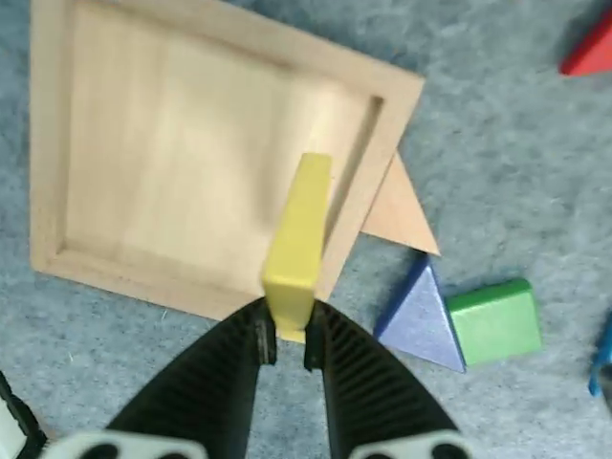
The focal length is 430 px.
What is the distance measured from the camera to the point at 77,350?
21.3 centimetres

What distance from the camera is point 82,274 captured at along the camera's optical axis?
18.0 centimetres

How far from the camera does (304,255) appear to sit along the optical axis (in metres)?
0.099

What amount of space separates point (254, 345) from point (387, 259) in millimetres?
93

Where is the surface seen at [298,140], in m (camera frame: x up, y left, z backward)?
(0.033, 0.007, -0.158)

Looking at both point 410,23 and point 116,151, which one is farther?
point 116,151

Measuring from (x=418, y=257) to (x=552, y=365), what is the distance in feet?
0.307

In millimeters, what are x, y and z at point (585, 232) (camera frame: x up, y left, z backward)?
(-1, -108, -174)

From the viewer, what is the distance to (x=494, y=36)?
0.461 feet

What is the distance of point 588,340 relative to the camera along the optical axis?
20.2 centimetres

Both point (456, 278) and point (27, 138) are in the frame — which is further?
point (456, 278)

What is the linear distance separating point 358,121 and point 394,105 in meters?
0.016

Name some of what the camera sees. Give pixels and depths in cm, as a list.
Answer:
- tan triangle (398,215): 16.2 cm
- wooden tray (50,133): 15.0 cm
- violet-blue triangle (421,321): 18.8 cm

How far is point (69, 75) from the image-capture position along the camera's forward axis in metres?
0.146

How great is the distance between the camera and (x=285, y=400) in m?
0.227

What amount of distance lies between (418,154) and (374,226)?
0.031 m

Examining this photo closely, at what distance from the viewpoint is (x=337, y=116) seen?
0.154 metres

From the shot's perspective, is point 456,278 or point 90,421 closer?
point 456,278
